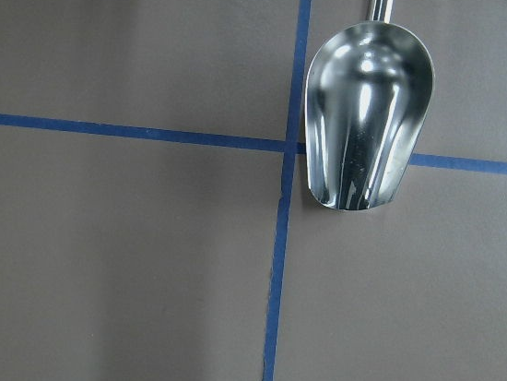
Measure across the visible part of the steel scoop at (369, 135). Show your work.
Physical span ≈ 18.0 cm
Opposite edges: (369, 5), (369, 208)
Span in the image = 208 − 5 = 203 px
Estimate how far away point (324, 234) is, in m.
0.366
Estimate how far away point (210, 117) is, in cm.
37.8
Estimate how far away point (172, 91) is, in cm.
38.1
